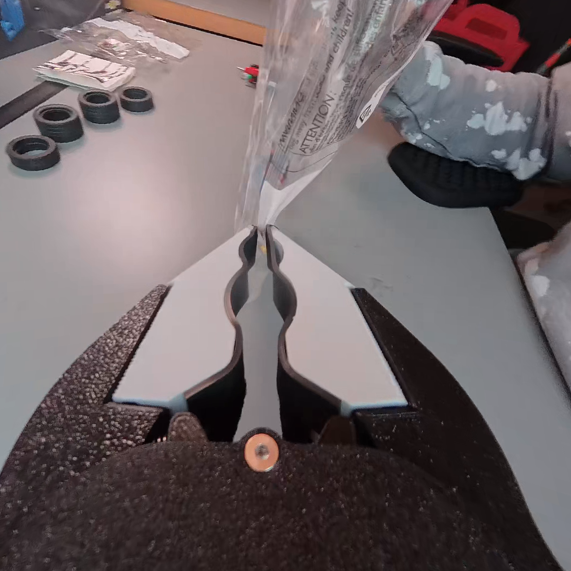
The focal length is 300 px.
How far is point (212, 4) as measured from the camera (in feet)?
1.864

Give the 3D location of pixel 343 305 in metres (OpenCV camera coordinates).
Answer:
(0.017, 0.006, 0.092)

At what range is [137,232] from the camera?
0.846 ft

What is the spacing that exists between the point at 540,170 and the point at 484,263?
181 millimetres

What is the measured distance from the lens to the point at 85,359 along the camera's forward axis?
0.071 meters

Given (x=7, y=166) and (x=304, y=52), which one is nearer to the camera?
(x=304, y=52)

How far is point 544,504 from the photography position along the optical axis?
0.216 meters

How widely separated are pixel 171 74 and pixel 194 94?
0.219ft

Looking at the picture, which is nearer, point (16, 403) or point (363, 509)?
point (363, 509)

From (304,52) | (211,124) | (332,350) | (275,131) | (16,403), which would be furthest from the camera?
(211,124)

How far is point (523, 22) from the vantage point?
0.911 m

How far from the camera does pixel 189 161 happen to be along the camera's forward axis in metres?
0.328

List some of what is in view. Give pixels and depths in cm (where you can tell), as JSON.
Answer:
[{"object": "mottled grey sleeve", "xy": [466, 106], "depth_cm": 36.0}, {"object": "clear plastic bag", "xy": [351, 60]}, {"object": "grey table", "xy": [101, 252], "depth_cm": 23.9}]

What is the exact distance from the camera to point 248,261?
4.69 inches

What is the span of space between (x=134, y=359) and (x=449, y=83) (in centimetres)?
43.9

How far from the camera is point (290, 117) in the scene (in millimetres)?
119

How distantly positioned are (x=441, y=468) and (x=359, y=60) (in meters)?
0.125

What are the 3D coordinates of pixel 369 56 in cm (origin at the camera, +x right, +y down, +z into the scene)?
(3.0, -8.5, 10.6)
